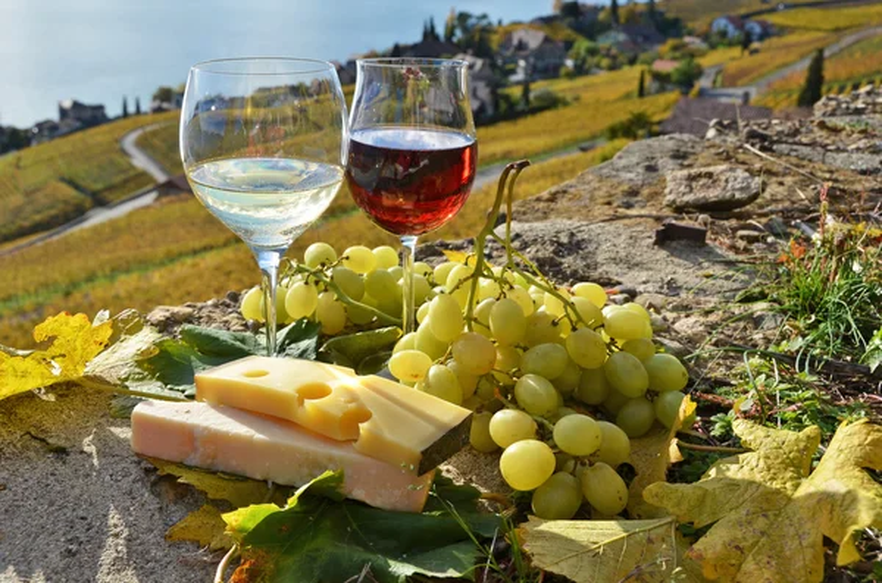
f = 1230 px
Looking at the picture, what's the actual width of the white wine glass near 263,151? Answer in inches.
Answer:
3.4 inches.
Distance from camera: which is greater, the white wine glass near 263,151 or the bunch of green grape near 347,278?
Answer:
The bunch of green grape.
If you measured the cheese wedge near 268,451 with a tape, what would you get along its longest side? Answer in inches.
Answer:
6.2 inches.
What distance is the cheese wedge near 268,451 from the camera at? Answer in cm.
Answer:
63.3 centimetres.
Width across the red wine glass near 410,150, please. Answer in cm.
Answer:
7.2 centimetres.
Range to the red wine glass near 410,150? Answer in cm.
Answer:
68.5 centimetres.
